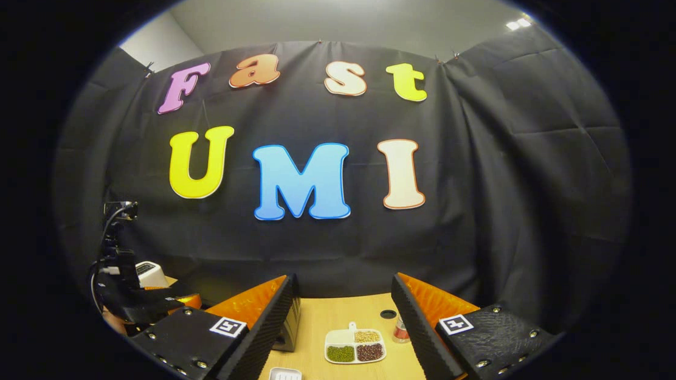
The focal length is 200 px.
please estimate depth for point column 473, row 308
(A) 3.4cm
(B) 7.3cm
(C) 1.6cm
B
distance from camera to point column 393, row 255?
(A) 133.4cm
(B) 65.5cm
B
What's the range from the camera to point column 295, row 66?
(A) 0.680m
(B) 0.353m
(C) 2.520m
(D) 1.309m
A
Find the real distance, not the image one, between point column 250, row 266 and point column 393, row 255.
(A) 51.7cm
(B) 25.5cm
A
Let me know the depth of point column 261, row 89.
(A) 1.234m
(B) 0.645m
B
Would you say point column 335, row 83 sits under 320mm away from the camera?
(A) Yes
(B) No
B
